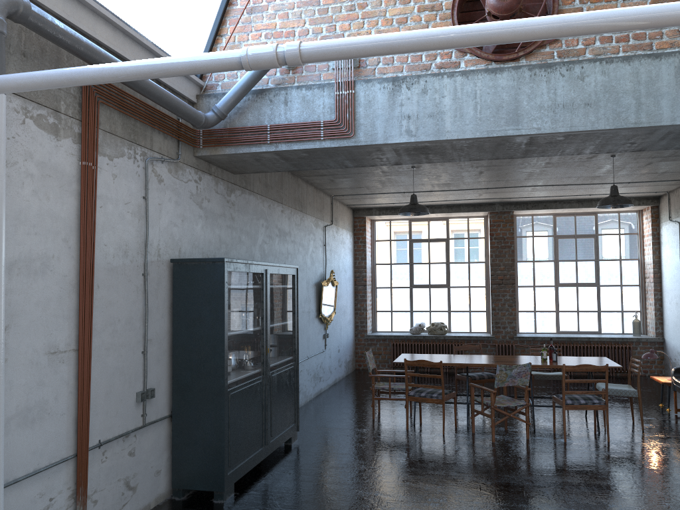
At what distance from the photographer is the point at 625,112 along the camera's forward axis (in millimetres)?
5352

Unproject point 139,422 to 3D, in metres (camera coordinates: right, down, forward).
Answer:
(-1.77, 1.49, 5.22)

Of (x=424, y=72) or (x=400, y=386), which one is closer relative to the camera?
(x=424, y=72)

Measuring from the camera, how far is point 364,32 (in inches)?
239

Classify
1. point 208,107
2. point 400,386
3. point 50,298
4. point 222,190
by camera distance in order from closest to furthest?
1. point 50,298
2. point 208,107
3. point 222,190
4. point 400,386

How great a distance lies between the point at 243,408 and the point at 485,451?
3.05m

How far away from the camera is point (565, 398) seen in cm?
765

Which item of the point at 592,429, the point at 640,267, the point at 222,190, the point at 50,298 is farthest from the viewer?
the point at 640,267

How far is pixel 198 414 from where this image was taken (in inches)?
220

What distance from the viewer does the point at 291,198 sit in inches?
378

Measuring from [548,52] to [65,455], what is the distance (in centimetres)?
541

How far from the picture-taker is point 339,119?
19.6 ft

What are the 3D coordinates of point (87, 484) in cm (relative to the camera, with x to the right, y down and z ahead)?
(-193, 176, 452)

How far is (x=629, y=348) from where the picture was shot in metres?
12.8

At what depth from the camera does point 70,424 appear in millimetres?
4336

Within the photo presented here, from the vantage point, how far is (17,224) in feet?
12.7

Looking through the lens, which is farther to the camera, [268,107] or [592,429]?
[592,429]

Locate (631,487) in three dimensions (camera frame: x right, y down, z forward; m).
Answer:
(2.89, 2.29, 5.82)

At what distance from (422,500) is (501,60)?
4.26m

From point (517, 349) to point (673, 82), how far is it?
902 cm

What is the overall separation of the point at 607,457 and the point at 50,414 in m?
5.94

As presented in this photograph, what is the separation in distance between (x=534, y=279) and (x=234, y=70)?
12.5 metres
